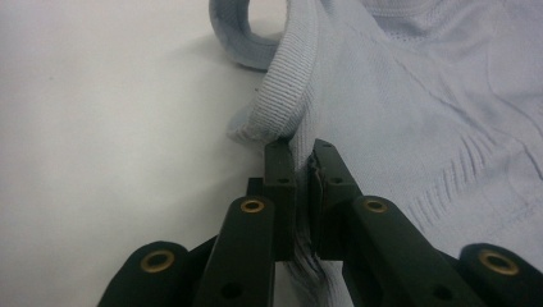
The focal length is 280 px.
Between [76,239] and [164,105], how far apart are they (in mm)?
88

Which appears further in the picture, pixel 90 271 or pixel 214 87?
pixel 214 87

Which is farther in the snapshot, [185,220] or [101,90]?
[101,90]

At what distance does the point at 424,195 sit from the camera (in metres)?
0.16

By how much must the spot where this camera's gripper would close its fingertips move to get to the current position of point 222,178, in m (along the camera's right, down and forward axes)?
(-0.037, 0.006, 0.041)

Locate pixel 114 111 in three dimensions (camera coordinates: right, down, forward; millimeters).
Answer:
(-96, -26, 169)

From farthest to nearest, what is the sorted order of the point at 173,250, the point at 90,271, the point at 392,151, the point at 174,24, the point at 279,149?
the point at 174,24
the point at 392,151
the point at 90,271
the point at 279,149
the point at 173,250

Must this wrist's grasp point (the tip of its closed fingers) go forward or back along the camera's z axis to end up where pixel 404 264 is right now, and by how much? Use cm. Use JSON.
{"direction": "back", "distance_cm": 6.0}

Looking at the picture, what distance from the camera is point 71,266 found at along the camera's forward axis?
0.401 ft

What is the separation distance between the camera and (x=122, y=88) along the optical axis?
17.9 centimetres

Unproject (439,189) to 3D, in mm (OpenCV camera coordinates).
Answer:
(99, 21, 162)

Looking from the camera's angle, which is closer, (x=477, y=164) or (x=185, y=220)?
(x=185, y=220)

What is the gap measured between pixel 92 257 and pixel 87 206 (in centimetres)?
2.6

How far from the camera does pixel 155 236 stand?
134mm

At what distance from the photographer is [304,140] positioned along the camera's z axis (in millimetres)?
105

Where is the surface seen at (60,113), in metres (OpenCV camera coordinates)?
(-0.125, -0.024, 0.163)

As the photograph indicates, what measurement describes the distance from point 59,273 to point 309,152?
0.394 ft

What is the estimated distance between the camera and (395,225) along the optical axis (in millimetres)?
65

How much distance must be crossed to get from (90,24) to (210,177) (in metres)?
0.16

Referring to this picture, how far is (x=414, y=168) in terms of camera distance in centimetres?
16.5

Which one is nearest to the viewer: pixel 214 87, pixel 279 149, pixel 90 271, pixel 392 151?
pixel 279 149

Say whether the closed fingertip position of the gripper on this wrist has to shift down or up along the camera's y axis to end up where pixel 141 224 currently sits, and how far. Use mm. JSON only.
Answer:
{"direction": "down", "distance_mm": 27}

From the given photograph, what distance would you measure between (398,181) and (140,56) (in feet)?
0.62

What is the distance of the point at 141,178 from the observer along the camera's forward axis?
0.487ft

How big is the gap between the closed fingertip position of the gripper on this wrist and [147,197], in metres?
0.08

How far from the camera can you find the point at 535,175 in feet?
0.58
